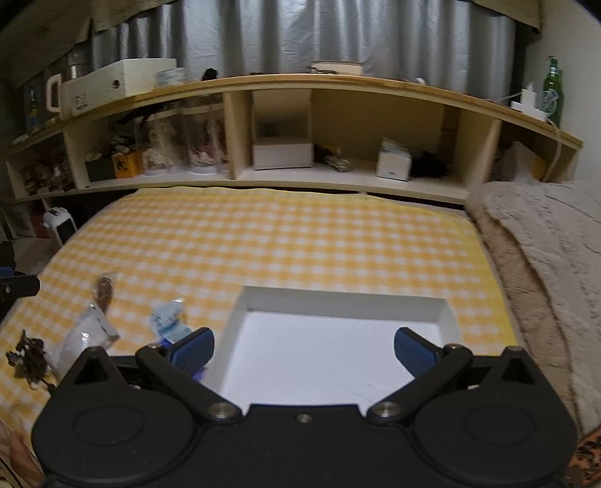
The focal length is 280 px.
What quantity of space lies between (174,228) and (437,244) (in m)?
0.594

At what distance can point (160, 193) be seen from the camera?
72.9cm

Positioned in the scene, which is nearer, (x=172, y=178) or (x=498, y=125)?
(x=498, y=125)

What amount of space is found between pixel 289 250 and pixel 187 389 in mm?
487

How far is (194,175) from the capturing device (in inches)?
30.96

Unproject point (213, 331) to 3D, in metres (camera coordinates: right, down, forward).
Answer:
(-0.144, 0.111, 0.407)

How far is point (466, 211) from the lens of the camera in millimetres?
664

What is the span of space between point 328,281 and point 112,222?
0.588 metres

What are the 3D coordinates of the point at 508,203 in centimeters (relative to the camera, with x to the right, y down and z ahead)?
(43.0, -12.1, 47.2)

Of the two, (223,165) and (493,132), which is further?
(223,165)

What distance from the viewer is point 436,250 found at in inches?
21.50

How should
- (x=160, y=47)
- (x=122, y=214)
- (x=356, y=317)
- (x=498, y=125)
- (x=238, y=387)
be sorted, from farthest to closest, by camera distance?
1. (x=160, y=47)
2. (x=122, y=214)
3. (x=498, y=125)
4. (x=356, y=317)
5. (x=238, y=387)

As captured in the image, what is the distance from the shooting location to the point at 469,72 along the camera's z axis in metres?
0.680

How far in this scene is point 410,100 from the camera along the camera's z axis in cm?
75.1

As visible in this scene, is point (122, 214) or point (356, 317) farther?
point (122, 214)

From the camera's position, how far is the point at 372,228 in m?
0.601

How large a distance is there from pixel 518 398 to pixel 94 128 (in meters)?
1.299

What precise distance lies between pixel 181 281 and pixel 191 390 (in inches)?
18.26

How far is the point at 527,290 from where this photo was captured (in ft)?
1.282

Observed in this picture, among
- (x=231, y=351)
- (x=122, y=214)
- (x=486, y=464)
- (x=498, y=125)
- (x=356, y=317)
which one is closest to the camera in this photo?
(x=486, y=464)

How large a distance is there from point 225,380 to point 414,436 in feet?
1.126

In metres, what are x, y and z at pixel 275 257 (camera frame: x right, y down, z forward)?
(-0.061, -0.005, 0.533)

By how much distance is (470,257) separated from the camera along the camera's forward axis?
1.740ft
